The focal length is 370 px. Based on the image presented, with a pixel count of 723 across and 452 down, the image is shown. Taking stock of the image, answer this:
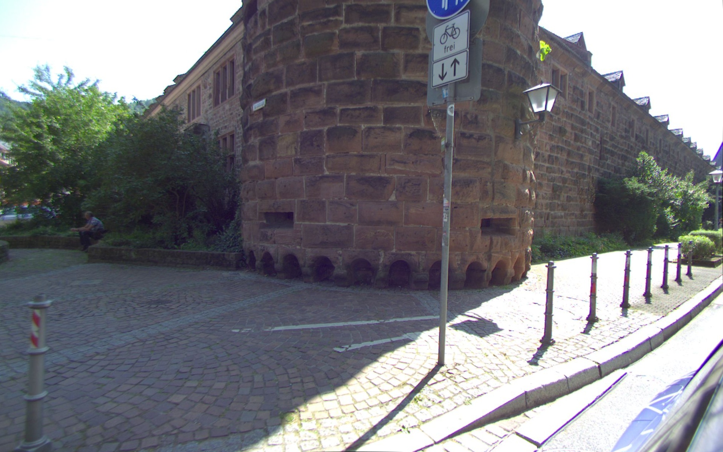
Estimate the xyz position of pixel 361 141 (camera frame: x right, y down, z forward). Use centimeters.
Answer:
(8, -138, 668)

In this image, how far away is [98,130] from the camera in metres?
16.6

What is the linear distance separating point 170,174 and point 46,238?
6587 millimetres

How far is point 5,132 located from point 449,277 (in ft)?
60.6

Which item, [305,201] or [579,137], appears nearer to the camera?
[305,201]

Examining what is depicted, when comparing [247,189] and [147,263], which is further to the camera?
[147,263]

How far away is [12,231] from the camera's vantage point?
1364 centimetres

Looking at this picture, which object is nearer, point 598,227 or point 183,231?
point 183,231

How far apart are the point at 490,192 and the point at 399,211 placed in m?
1.79

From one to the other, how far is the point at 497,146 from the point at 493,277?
2402 mm

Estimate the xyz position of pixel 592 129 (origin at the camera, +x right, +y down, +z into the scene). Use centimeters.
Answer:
(1238, -464, 1958)

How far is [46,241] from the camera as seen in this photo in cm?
1240

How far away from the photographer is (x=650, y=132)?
27.8 meters

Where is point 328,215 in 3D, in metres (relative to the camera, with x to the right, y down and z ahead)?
(-0.51, -0.12, 6.85)

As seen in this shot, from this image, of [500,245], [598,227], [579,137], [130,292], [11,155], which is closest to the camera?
[130,292]

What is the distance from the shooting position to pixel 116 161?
32.4 feet

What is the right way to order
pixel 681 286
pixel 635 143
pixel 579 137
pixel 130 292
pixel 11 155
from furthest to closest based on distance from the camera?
1. pixel 635 143
2. pixel 579 137
3. pixel 11 155
4. pixel 681 286
5. pixel 130 292

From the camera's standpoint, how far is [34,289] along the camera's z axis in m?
6.25

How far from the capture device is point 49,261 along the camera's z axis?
9.53m

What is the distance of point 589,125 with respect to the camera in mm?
19365

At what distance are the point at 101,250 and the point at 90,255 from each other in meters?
0.36

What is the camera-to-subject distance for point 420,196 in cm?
660

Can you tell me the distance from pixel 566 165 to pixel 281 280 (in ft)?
51.3
